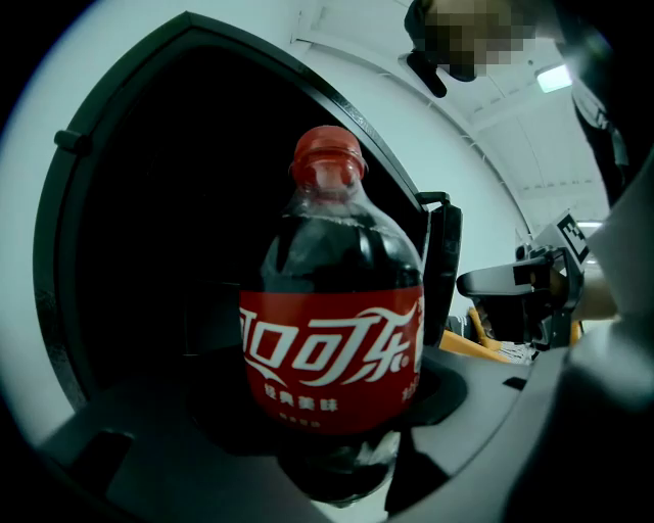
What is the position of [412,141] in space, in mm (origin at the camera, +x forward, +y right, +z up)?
(995, 694, 999)

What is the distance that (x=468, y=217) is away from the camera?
1238 mm

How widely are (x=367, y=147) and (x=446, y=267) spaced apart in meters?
0.208

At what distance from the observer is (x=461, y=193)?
119.4 centimetres

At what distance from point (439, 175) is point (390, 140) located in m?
0.564

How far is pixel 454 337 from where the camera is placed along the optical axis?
1.005 m

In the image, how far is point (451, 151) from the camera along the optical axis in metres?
1.150

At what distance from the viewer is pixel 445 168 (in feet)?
3.660

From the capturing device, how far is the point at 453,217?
0.210 meters

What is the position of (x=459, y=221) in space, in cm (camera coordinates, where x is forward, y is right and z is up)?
(20.9, 21.9, 6.8)

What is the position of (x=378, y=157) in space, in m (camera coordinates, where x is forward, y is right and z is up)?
(0.141, 0.053, 0.110)

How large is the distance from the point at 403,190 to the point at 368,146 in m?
0.082

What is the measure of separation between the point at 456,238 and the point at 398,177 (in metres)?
0.145

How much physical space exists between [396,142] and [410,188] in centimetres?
118.2

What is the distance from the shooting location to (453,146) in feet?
3.813

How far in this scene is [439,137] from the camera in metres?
1.099

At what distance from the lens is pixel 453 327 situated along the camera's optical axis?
3.754 feet
